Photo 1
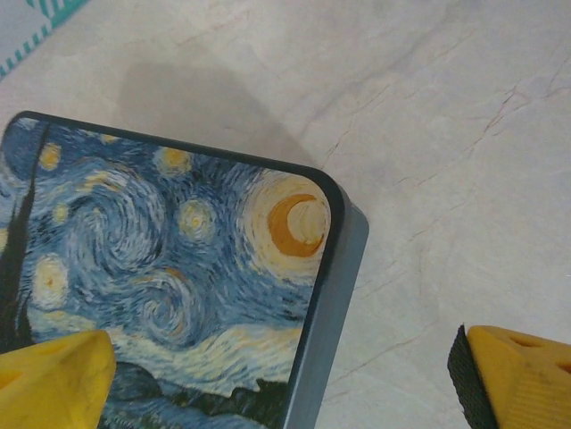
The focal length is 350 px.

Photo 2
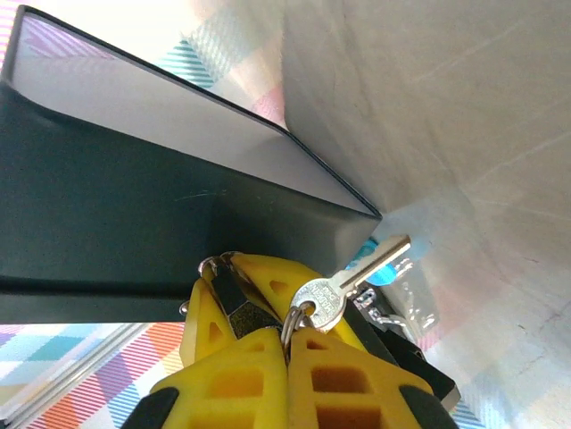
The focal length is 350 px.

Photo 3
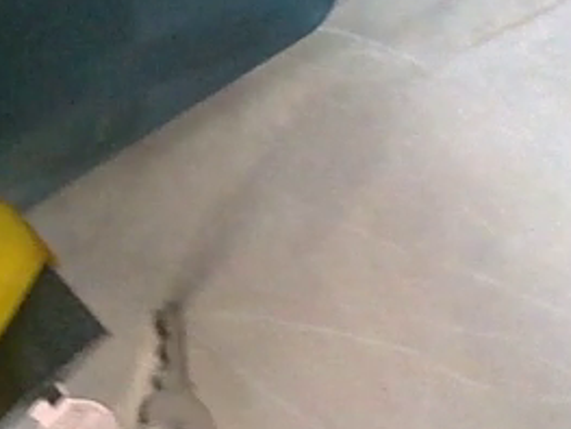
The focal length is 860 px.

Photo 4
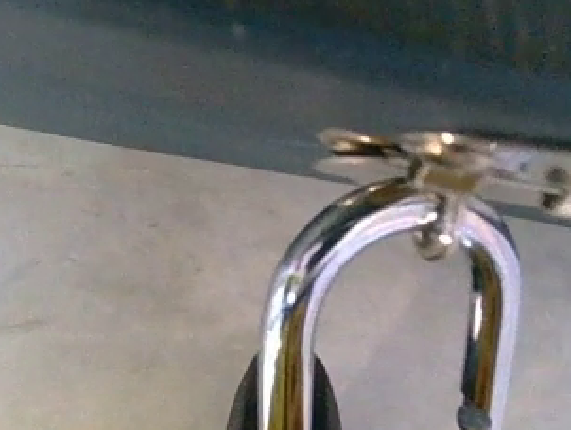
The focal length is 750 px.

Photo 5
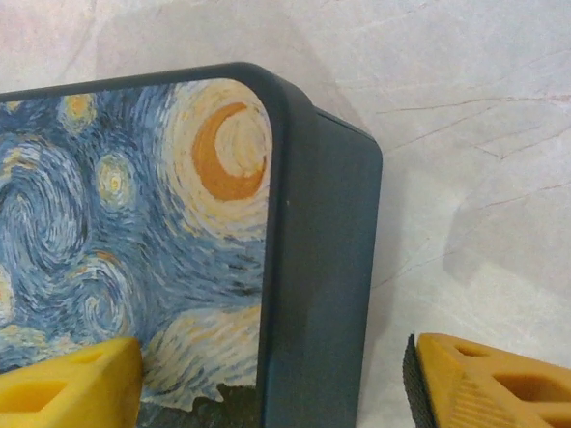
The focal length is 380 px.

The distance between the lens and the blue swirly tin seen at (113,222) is 10 cm.
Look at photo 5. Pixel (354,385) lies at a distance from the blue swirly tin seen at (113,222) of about 10 cm.
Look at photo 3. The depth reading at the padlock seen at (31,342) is 15 cm.
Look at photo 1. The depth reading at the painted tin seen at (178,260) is 12 cm.
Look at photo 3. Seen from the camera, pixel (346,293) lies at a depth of 17 cm.
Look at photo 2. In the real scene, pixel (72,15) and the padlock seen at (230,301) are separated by 40 cm, point to point.
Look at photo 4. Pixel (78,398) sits 10 cm from the camera.
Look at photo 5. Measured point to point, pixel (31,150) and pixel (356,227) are 10 cm apart.
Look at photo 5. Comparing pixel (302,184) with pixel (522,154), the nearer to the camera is pixel (302,184).
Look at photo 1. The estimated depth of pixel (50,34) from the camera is 29 cm.
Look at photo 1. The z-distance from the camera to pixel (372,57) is 18 cm.
